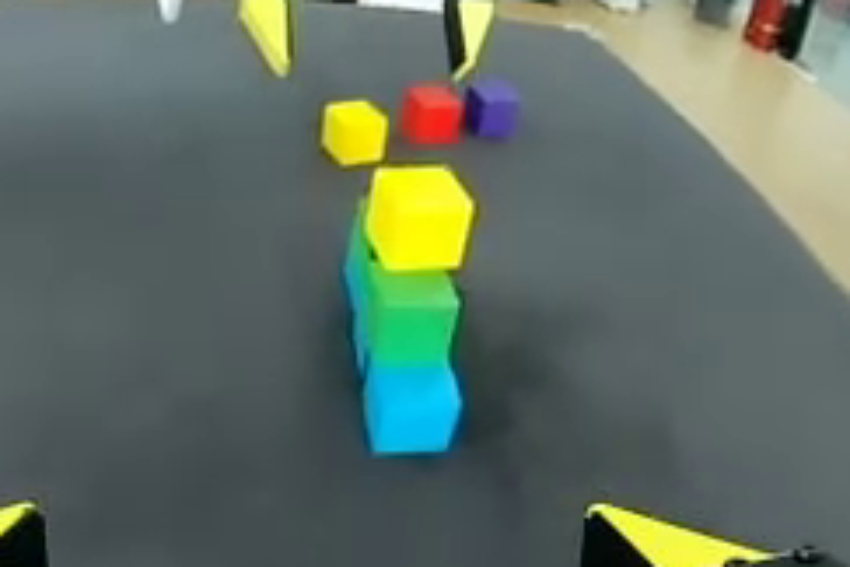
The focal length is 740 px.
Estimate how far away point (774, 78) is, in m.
3.526
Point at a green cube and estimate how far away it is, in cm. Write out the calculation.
Position in the image: (407, 316)
Edge pixels: (400, 364), (415, 274)
Size in pixels = sqrt((415 - 400)^2 + (364 - 274)^2) = 91 px
Actual size ≈ 3.5 cm
Depth = focal length * actual size / size in pixels = 740 * 3.5 / 91 = 28.5 cm
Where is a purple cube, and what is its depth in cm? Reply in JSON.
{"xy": [494, 106], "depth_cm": 52.1}
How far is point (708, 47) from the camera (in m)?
3.768
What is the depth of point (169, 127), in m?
0.492
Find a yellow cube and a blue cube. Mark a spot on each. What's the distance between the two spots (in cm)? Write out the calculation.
Yellow cube: at (414, 211), depth ≈ 26.8 cm
Blue cube: at (414, 404), depth ≈ 27.0 cm
Difference across the image ≈ 7.1 cm
Depth difference = 27.0 - 26.8 = 0.2 cm
Straight-line distance = sqrt(difference across the image^2 + depth difference^2) = sqrt(7.1^2 + 0.2^2) = 7.1 cm
